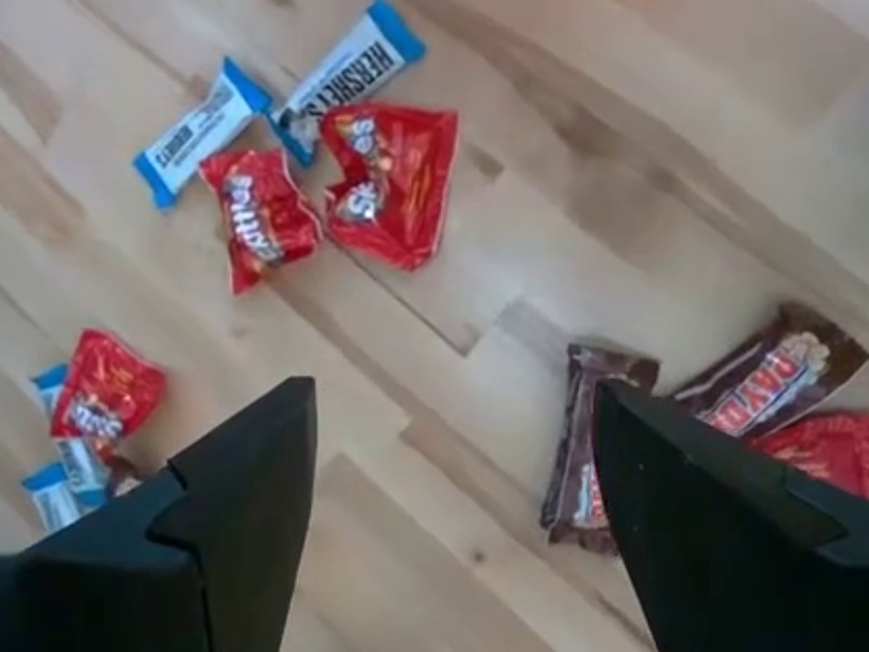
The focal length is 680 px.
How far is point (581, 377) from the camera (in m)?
0.31
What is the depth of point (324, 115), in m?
0.33
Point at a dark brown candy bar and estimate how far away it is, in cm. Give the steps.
Location: (796, 360)
Endpoints: (745, 343), (802, 415)
Apparent size = √((802 − 745)² + (415 − 343)²) = 92 px
Actual size ≈ 3.7 cm
Depth = focal length × actual size ÷ apparent size = 680 × 3.7 ÷ 92 = 27.3 cm
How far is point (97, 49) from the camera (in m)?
0.40
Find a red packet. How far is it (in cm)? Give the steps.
Location: (393, 141)
Endpoints: (376, 256), (392, 107)
Apparent size = √((392 − 376)² + (256 − 107)²) = 150 px
Actual size ≈ 7.4 cm
Depth = focal length × actual size ÷ apparent size = 680 × 7.4 ÷ 150 = 33.5 cm
